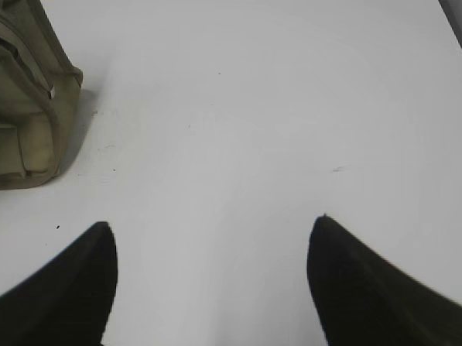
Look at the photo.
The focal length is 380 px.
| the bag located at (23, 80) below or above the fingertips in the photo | above |
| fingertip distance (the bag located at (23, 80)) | 30.8 centimetres |
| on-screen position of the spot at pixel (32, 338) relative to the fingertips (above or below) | below |
